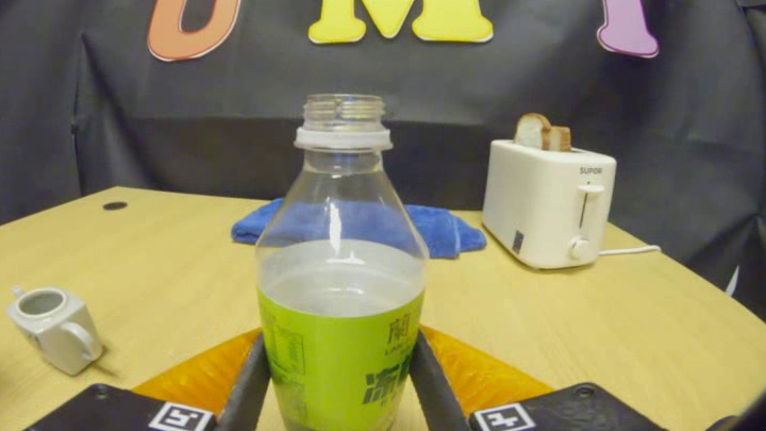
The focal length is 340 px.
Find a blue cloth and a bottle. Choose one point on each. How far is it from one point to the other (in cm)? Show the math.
Blue cloth: pixel (448, 236), depth ≈ 44.7 cm
Bottle: pixel (338, 247), depth ≈ 10.2 cm
Gap across the image ≈ 15.7 cm
Depth gap = 44.7 - 10.2 = 34.5 cm
Total distance = √(gap across the image² + depth gap²) = √(15.7² + 34.5²) = 37.9 cm
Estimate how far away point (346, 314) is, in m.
0.10
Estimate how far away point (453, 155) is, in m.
0.61
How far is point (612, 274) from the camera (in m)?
0.33
